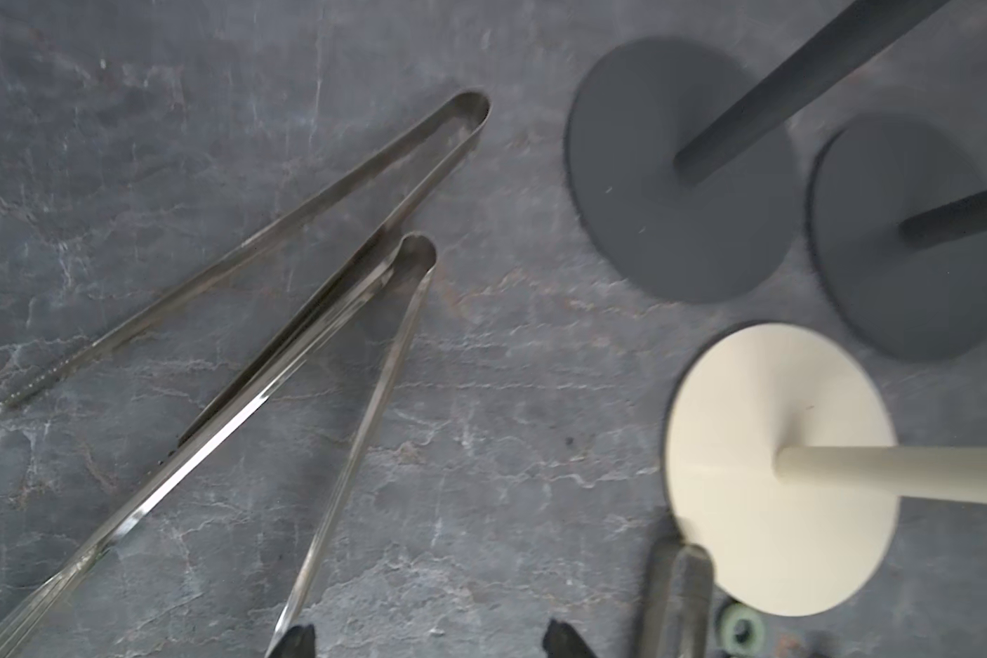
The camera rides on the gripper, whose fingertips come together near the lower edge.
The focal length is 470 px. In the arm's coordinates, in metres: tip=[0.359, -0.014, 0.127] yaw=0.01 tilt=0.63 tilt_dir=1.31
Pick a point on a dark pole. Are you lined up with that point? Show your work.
Dark pole: pixel (870, 27)
Going straight down, the gripper lands at: (377, 535)
Error right in the image ≈ 0.157 m
Error up in the image ≈ 0.168 m
Image right, in the arm's axes = (cos(yaw), sin(yaw)) = (cos(0.01), sin(0.01)) = (1.000, 0.010)
Image up, in the arm's axes = (-sin(yaw), cos(yaw)) = (-0.010, 1.000)
Move = error right × image right + error up × image up = 0.157 × (1.000, 0.010) + 0.168 × (-0.010, 1.000) = (0.155, 0.170) m
New position = tip + move = (0.359, -0.014) + (0.155, 0.170) = (0.514, 0.156) m
Length of the move = √(0.155² + 0.170²) = 0.230 m
Lined up (within 0.02 m)? 0.230 ≥ 0.02, so no
